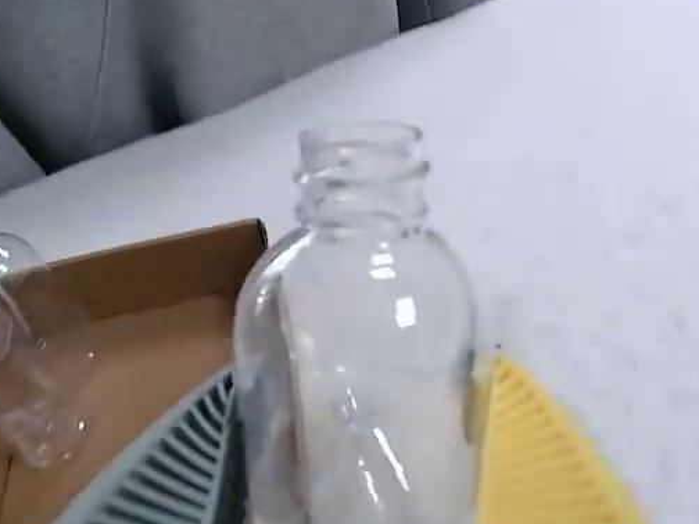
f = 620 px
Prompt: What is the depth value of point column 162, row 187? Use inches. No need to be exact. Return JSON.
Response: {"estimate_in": 17}

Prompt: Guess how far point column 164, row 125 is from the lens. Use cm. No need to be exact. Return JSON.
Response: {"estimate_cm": 50}

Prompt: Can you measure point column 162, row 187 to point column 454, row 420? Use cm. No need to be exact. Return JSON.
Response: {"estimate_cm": 38}

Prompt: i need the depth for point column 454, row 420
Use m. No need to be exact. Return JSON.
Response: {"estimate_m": 0.10}

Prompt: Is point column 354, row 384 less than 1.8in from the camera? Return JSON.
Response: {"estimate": false}

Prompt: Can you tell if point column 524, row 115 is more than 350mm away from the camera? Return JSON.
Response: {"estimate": true}

